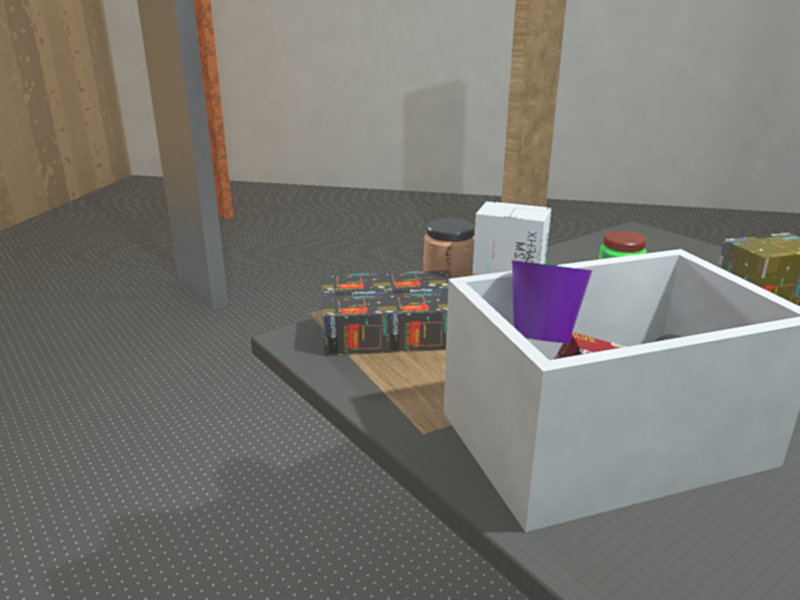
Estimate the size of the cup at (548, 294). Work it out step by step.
Real span ~ 7.5 cm
Edges: (543, 340), (552, 265)
Span in the image = sqrt((552 - 543)**2 + (340 - 265)**2) = 76 px
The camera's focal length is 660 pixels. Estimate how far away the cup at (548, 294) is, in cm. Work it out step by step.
Distance = focal length * real span / span in the image = 660 * 7.5 / 76 = 65.1 cm
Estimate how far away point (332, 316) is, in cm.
87.0
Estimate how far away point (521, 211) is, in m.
0.931
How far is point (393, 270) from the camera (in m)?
3.071
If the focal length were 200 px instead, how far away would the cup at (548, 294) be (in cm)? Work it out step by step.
Distance = focal length * real span / span in the image = 200 * 7.5 / 76 = 19.7 cm
